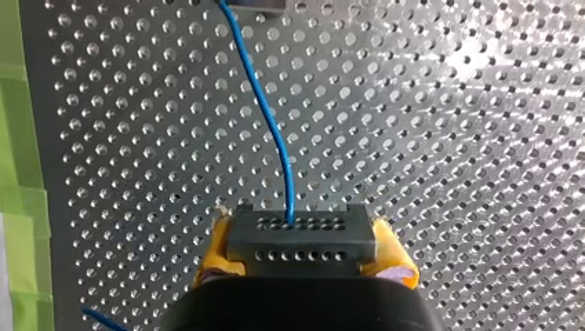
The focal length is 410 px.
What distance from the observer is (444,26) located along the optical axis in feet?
1.039

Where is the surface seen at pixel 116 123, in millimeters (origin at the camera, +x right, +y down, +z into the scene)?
(-146, -44, 342)

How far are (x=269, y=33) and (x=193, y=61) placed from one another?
0.208 ft

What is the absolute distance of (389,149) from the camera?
0.347 m

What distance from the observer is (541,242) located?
0.374 metres

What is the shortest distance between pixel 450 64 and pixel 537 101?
7.8 cm

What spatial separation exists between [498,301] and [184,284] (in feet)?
0.974

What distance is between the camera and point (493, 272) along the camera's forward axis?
38.5 centimetres

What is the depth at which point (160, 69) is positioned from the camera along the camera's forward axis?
0.330 meters

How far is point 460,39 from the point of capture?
1.047 feet

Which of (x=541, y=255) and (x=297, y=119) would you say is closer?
(x=297, y=119)

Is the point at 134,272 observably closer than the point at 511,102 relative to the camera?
No

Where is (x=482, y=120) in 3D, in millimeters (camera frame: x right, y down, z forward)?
(153, -46, 340)

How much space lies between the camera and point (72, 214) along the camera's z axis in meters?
0.369

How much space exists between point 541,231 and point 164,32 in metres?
0.360

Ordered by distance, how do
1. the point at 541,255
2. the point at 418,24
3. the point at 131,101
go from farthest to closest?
1. the point at 541,255
2. the point at 131,101
3. the point at 418,24

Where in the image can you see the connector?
(300,237)

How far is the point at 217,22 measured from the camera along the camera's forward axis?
31.7cm
